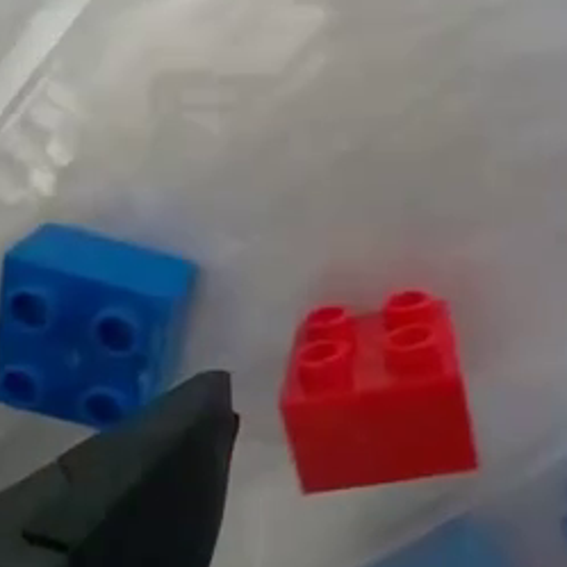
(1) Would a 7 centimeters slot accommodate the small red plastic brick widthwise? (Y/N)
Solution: Y
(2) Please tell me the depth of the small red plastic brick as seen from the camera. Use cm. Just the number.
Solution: 12.2
